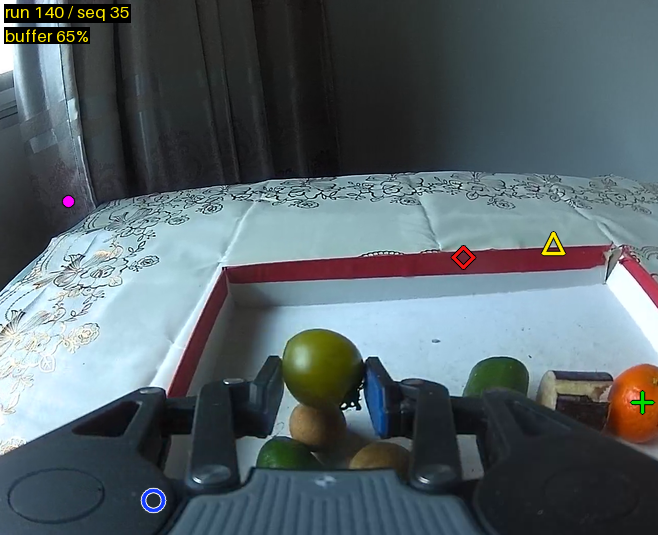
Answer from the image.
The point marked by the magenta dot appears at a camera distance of 538 millimeters.
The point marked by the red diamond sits 254 millimeters from the camera.
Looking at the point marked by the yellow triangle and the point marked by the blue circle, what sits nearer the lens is the point marked by the blue circle.
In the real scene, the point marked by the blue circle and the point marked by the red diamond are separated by 242 millimeters, point to point.
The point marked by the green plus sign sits 130 millimeters from the camera.
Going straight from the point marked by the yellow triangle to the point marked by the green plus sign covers 226 millimeters.
